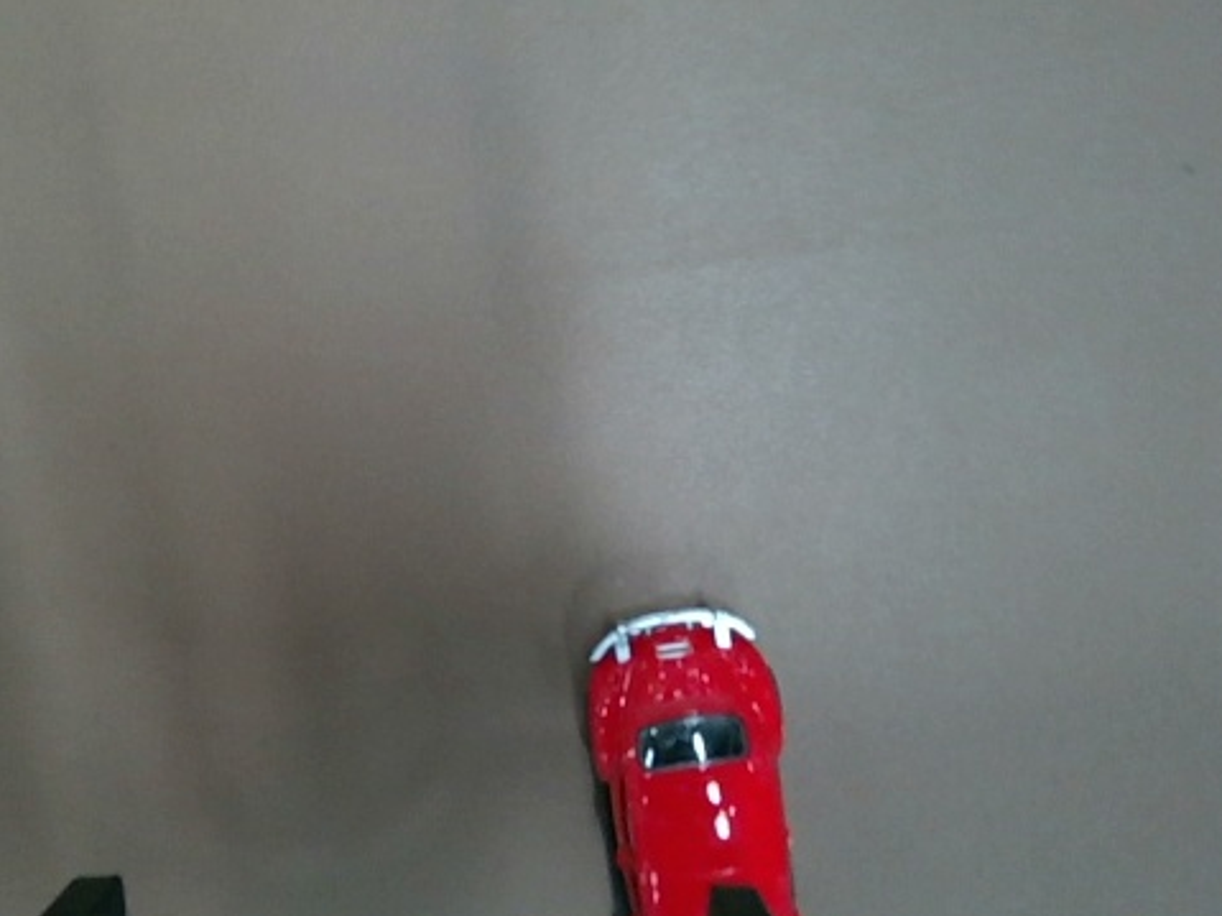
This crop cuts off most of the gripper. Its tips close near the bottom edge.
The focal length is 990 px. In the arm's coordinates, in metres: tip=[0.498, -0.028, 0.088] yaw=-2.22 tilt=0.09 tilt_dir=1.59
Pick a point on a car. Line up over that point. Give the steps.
Car: pixel (684, 723)
Spot straight below the gripper: (471, 718)
Gap right in the image ≈ 0.051 m
Gap up in the image ≈ 0.009 m
Image right, in the arm's axes = (cos(yaw), sin(yaw)) = (cos(-2.22), sin(-2.22)) = (-0.605, -0.797)
Image up, in the arm's axes = (-sin(yaw), cos(yaw)) = (0.797, -0.605)
Move = gap right · image right + gap up · image up = 0.051 · (-0.605, -0.797) + 0.009 · (0.797, -0.605) = (-0.024, -0.046) m
Target = tip + move = (0.498, -0.028) + (-0.024, -0.046) = (0.474, -0.074) m
Length of the move = √((-0.024)² + (-0.046)²) = 0.052 m
Lined up before the move (within 0.02 m)? 0.052 ≥ 0.02, so no
